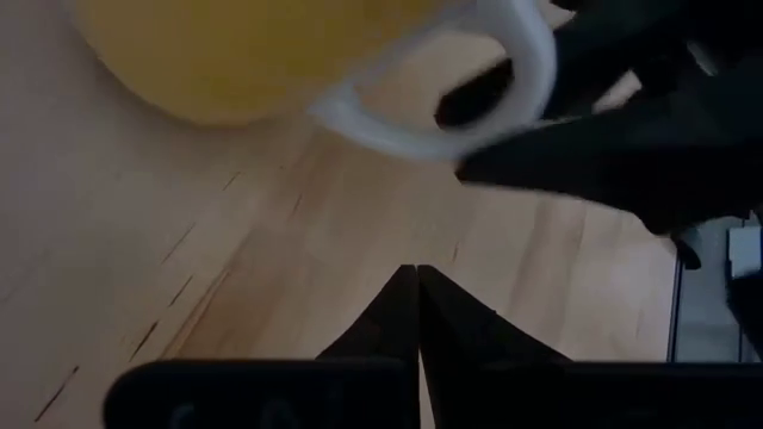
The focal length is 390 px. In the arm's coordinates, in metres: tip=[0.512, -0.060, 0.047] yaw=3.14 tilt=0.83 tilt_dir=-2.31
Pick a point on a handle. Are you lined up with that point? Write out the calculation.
Handle: pixel (507, 18)
Spot straight below the gripper: (343, 291)
Error right in the image ≈ -0.012 m (as if seen from straight overhead; perspective puts the point's pixel right of the landing spot)
Error up in the image ≈ 0.053 m
Image right, in the arm's axes = (cos(yaw), sin(yaw)) = (cos(3.14), sin(3.14)) = (-1.000, 0.002)
Image up, in the arm's axes = (-sin(yaw), cos(yaw)) = (-0.002, -1.000)
Move = error right · image right + error up · image up = -0.012 · (-1.000, 0.002) + 0.053 · (-0.002, -1.000) = (0.012, -0.053) m
New position = tip + move = (0.512, -0.060) + (0.012, -0.053) = (0.524, -0.113) m
Length of the move = √(0.012² + (-0.053)²) = 0.054 m
Lined up (within 0.02 m)? 0.054 ≥ 0.02, so no
